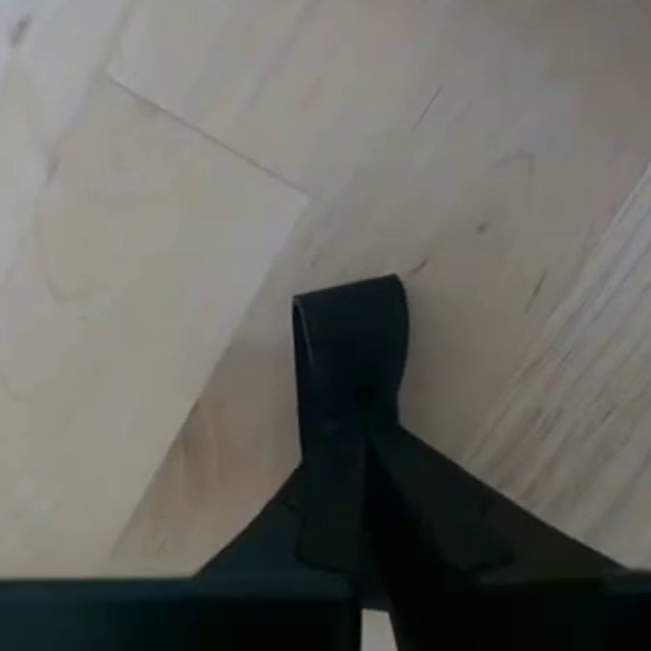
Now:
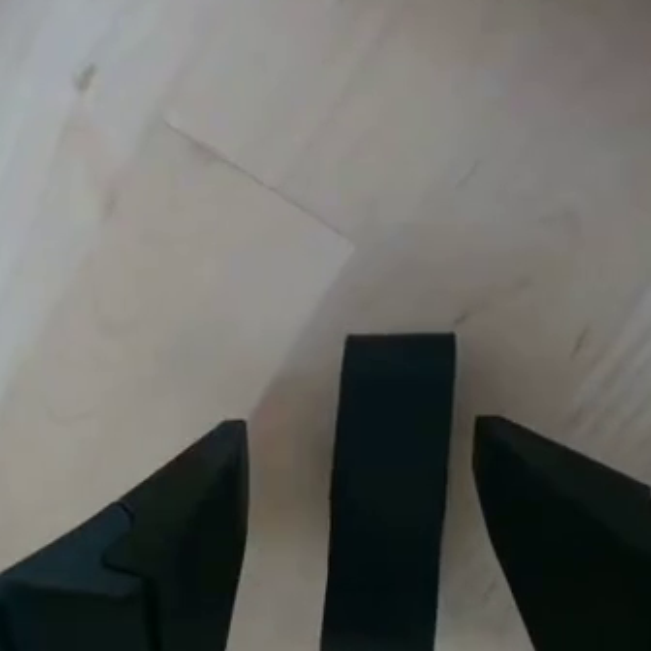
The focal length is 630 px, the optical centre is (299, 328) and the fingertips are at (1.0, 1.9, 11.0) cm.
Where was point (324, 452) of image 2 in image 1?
[285, 416]
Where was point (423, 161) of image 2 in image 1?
[374, 107]
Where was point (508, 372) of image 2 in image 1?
[467, 321]
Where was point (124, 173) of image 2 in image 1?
[69, 132]
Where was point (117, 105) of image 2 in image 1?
[56, 59]
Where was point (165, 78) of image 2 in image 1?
[105, 29]
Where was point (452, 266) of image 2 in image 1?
[407, 213]
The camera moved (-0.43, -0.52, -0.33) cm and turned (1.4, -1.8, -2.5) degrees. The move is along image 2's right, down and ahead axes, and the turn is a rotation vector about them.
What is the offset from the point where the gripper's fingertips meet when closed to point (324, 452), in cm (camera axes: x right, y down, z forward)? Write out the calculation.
Match in image 1: (285, 416)
Lens distortion: small
Corrected for the turn = (285, 416) rotated by (-1.4, 1.8, 2.5) degrees = (301, 431)
Shift in x = 301 - 324 = -23 px
Pixels from centre = 301 - 299 = 2 px
Depth = (focal length * move right - pixels from centre * move ahead) / shift = (630 * (-0.43) - 2 * (-0.33)) / (-23) = (-270.9 - (-0.66)) / (-23) = -270.24 / (-23) = 11.7 cm
Right of the camera = (x - centre x) * depth / focal length = (324 - 299) * 11.7 / 630 = 0.5 cm
Down from the camera = (y - centre y) * depth / focal length = (452 - 328) * 11.7 / 630 = 2.3 cm
From the fingertips = (right, down, depth) - fingertips = (0.5, 2.3, 11.7) - (1.0, 1.9, 11.0) = (-0.5, 0.4, 0.7) cm
Would the fingertips close on that exact spot? maybe
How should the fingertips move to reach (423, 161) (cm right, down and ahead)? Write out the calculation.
Match in image 1: (374, 107)
Lens distortion: small
Corrected for the turn = (374, 107) rotated by (-1.4, 1.8, 2.5) degrees = (403, 127)
Shift in y = 127 - 161 = -34 px
Pixels from centre = 127 - 328 = -201 px
Depth = (focal length * move down - pixels from centre * move ahead) / shift = (630 * (-0.52) - (-201) * (-0.33)) / (-34) = (-327.6 - 66.33) / (-34) = -393.93 / (-34) = 11.6 cm
Right of the camera = (x - centre x) * depth / focal length = (423 - 299) * 11.6 / 630 = 2.3 cm
Down from the camera = (y - centre y) * depth / focal length = (161 - 328) * 11.6 / 630 = -3.1 cm
From the fingertips = (right, down, depth) - fingertips = (2.3, -3.1, 11.6) - (1.0, 1.9, 11.0) = (1.3, -5.0, 0.6) cm
Would the fingertips close on that exact spot? no
